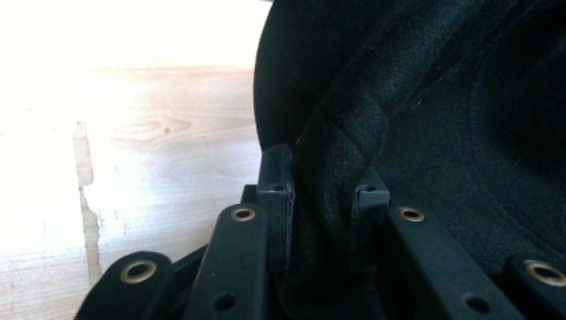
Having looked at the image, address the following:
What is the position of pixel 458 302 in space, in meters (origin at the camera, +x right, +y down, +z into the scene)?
(0.030, 0.024, 0.049)

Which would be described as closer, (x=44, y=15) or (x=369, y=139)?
(x=369, y=139)

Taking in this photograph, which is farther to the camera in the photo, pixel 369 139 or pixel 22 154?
pixel 22 154

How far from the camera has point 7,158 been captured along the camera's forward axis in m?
0.20

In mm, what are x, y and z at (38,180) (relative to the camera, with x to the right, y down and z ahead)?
(-168, 14, 197)

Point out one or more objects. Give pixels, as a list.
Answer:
- hat (415, 134)

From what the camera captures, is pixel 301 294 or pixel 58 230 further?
pixel 58 230

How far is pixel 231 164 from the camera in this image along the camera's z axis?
26.6 cm

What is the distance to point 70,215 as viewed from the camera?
0.20m

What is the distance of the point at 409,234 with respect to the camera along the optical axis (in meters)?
0.07

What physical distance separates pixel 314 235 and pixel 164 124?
213 mm

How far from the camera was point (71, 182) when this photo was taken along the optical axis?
205 mm

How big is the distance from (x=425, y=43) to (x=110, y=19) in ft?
1.02

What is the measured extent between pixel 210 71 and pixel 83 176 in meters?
0.16

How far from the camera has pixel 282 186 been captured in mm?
80

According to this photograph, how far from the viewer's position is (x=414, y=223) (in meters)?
0.07

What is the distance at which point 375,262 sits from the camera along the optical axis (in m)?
0.08

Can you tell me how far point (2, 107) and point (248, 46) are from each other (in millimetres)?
236
